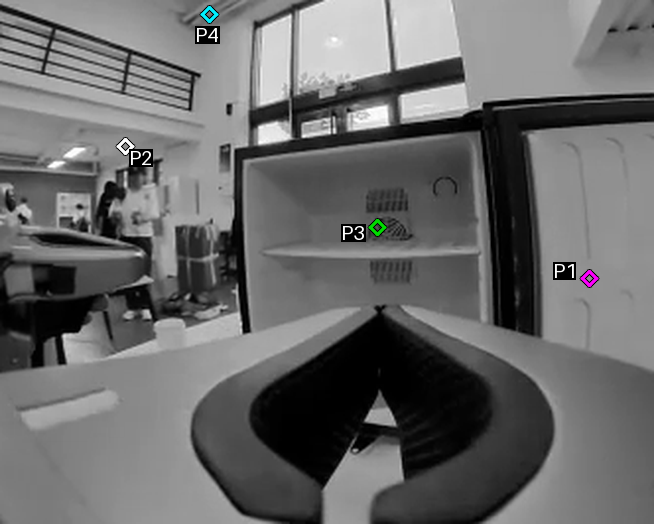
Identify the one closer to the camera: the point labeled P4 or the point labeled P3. The point labeled P3
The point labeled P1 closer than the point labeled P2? Yes
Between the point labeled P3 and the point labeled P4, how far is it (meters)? 5.81m
